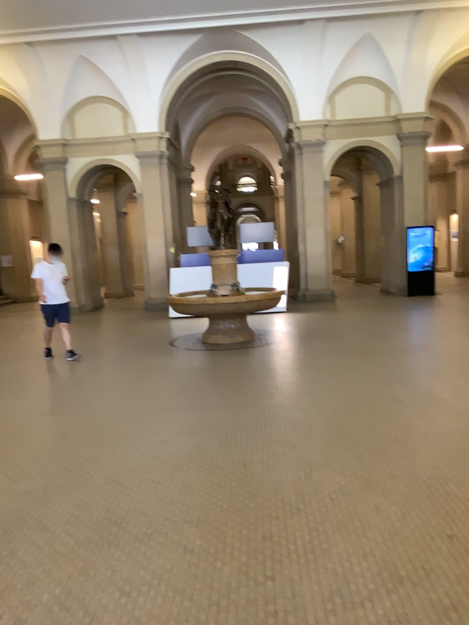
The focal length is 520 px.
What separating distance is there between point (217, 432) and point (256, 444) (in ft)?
1.38

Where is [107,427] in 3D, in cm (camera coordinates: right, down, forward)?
(-108, 99, 441)

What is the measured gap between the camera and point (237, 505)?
9.72 feet

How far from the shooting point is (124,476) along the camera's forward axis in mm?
3443

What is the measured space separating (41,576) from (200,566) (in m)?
0.74

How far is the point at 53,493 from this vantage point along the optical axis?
326 cm

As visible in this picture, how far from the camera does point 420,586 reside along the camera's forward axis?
220 cm

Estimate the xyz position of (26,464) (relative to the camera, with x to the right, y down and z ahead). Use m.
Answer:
(-1.51, 1.11, 3.76)

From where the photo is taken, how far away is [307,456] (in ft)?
11.8

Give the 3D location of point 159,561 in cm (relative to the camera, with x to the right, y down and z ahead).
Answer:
(-36, 119, 246)

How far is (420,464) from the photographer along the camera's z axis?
3361 mm

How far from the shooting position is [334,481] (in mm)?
3193

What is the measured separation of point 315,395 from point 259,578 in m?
2.76

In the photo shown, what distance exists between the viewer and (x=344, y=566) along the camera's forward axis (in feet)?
7.70

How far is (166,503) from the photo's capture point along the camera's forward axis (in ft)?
9.98
